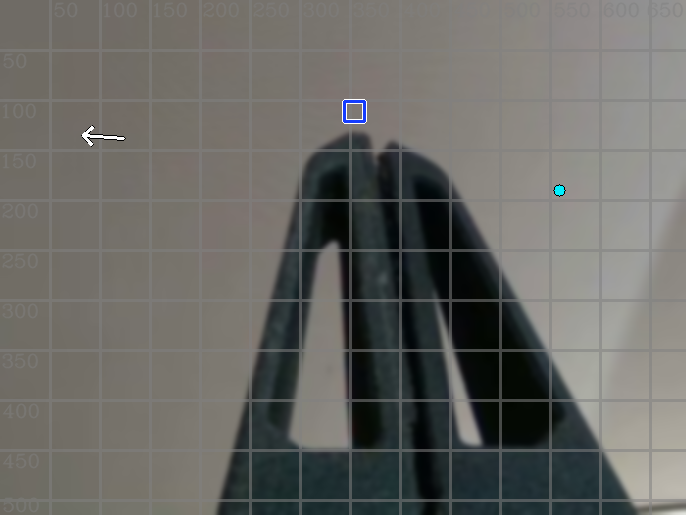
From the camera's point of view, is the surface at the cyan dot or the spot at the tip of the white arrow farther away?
surface at the cyan dot
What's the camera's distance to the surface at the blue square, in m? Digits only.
0.562
